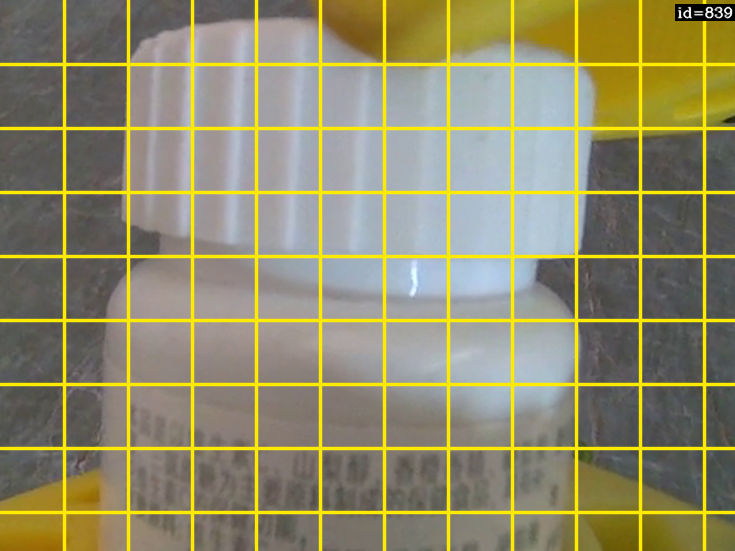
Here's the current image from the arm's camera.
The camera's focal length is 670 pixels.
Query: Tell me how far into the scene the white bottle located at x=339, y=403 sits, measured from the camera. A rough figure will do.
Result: ~50 millimetres
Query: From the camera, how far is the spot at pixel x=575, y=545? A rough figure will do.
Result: ~67 millimetres
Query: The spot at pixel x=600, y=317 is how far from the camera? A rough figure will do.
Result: ~317 millimetres
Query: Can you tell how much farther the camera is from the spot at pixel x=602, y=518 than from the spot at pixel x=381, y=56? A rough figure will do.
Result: ~27 millimetres
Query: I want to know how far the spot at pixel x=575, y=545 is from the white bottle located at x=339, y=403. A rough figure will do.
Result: ~32 millimetres
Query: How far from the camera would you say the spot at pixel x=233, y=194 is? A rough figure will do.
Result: ~49 millimetres
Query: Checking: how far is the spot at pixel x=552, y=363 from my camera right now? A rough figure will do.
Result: ~58 millimetres
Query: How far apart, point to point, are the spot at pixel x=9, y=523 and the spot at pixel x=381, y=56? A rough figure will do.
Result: ~61 millimetres
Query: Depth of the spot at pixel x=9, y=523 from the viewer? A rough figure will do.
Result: ~68 millimetres
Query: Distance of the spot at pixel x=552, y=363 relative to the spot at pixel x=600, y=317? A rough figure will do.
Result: ~275 millimetres
